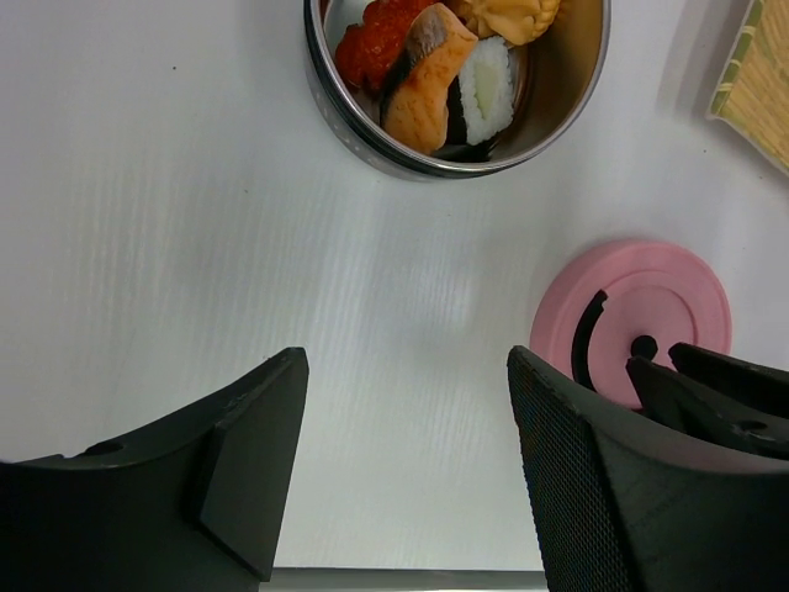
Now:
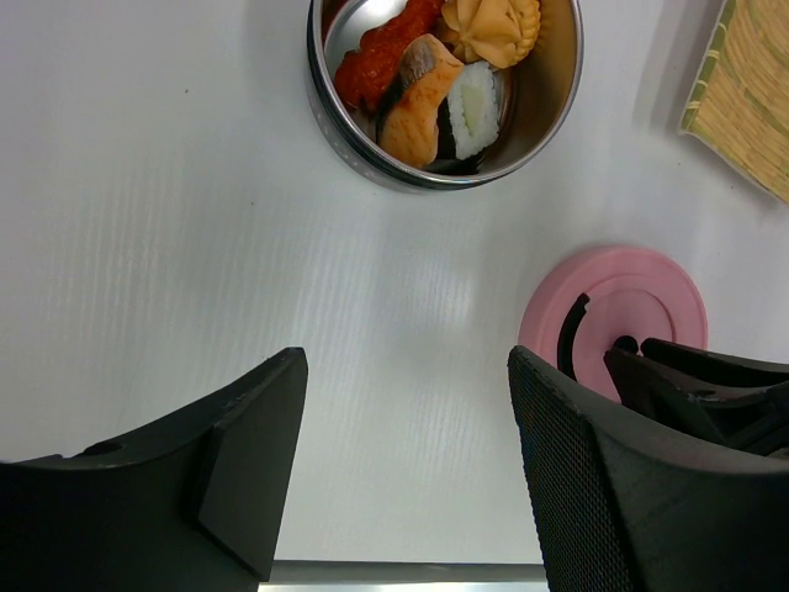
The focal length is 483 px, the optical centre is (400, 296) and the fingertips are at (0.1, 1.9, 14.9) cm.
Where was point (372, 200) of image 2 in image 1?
[375, 188]
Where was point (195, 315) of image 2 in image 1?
[185, 311]
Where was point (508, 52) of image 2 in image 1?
[525, 26]
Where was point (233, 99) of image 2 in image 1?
[225, 78]
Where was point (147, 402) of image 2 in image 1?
[135, 402]
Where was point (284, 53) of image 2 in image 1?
[280, 27]
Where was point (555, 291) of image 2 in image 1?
[571, 288]
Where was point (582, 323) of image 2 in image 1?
[599, 321]
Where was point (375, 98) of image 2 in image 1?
[379, 76]
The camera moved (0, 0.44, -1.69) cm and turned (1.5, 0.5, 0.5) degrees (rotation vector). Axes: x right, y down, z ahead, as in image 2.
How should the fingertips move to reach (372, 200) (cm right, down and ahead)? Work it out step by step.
In image 1: (375, 188)
Lens distortion: small
Without the rotation = (375, 188) rotated by (-1.5, -0.5, -0.5) degrees = (370, 201)
Disparity in x = 370 - 372 = -2 px, too small to triangulate
Estimated depth ≈ 25.9 cm
Right of the camera = (x - centre x) · depth / focal length = (372 - 400) · 25.9 / 483 = -1.5 cm
Down from the camera = (y - centre y) · depth / focal length = (200 - 296) · 25.9 / 483 = -5.1 cm
Offset = (right, down, depth) - fingertips = (-1.5, -5.1, 25.9) - (0.1, 1.9, 14.9) = (-1.6, -7.0, 11.0) cm
Between the fingers? no
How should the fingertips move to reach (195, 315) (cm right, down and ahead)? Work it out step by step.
In image 1: (185, 311)
Lens distortion: small
Without the rotation = (185, 311) rotated by (-1.5, -0.5, -0.5) degrees = (180, 326)
Disparity in x = 180 - 195 = -15 px
Pixels from centre = 180 - 400 = -220 px
Depth = (focal length · move right - pixels from centre · move ahead) / disparity = (483 · 0 - (-220) · (-1.69)) / (-15) = (0 - 371.8) / (-15) = -371.8 / (-15) = 24.8 cm
Right of the camera = (x - centre x) · depth / focal length = (195 - 400) · 24.8 / 483 = -10.5 cm
Down from the camera = (y - centre y) · depth / focal length = (315 - 296) · 24.8 / 483 = 1.0 cm
Offset = (right, down, depth) - fingertips = (-10.5, 1.0, 24.8) - (0.1, 1.9, 14.9) = (-10.6, -0.9, 9.9) cm
Between the fingers? no
